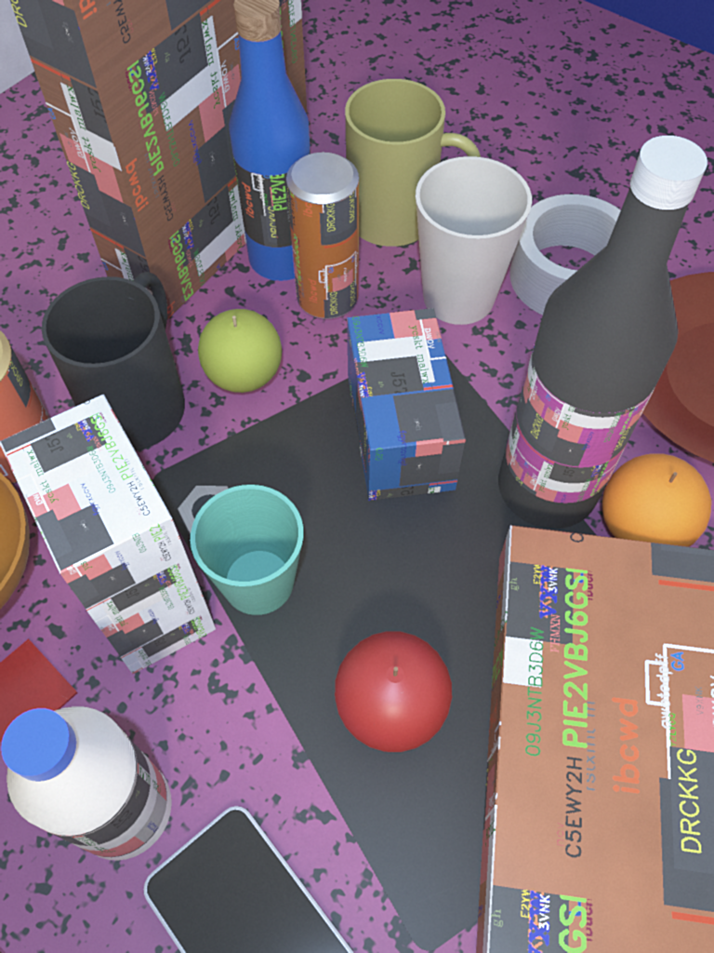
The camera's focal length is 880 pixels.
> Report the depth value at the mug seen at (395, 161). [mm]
About 704mm.
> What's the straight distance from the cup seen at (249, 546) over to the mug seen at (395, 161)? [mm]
About 331mm.
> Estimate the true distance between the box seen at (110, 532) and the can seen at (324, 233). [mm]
About 308mm.
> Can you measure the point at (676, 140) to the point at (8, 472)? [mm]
About 493mm.
